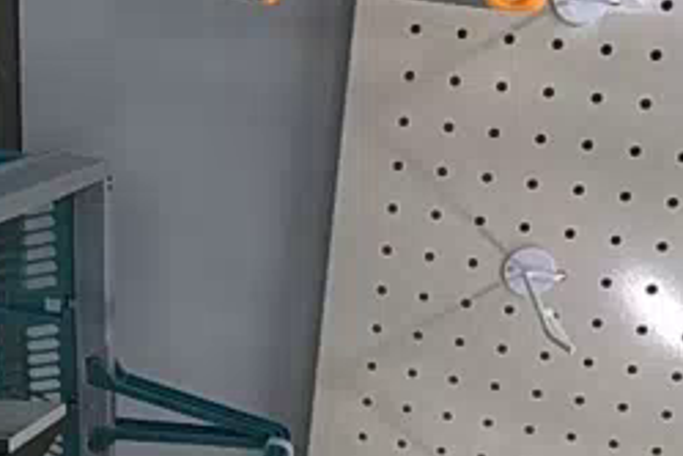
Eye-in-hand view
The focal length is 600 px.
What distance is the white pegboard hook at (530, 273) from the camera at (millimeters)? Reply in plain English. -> Its depth is about 391mm.
